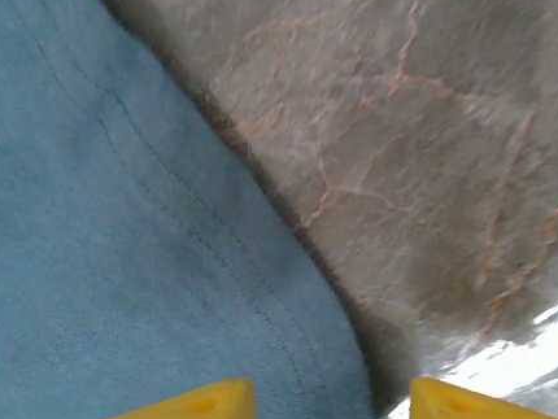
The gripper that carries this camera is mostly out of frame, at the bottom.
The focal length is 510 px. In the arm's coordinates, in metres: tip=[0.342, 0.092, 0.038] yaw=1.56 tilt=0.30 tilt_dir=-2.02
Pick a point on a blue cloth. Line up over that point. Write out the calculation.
Blue cloth: pixel (108, 267)
Spot straight below the gripper: (356, 346)
Error right in the image ≈ -0.060 m
Error up in the image ≈ 0.012 m
Image right, in the arm's axes = (cos(yaw), sin(yaw)) = (cos(1.56), sin(1.56)) = (0.011, 1.000)
Image up, in the arm's axes = (-sin(yaw), cos(yaw)) = (-1.000, 0.011)
Move = error right · image right + error up · image up = -0.060 · (0.011, 1.000) + 0.012 · (-1.000, 0.011) = (-0.013, -0.060) m
Target = tip + move = (0.342, 0.092) + (-0.013, -0.060) = (0.329, 0.032) m
Length of the move = √((-0.013)² + (-0.060)²) = 0.061 m
Lined up before moving (within 0.02 m)? 0.061 ≥ 0.02, so no
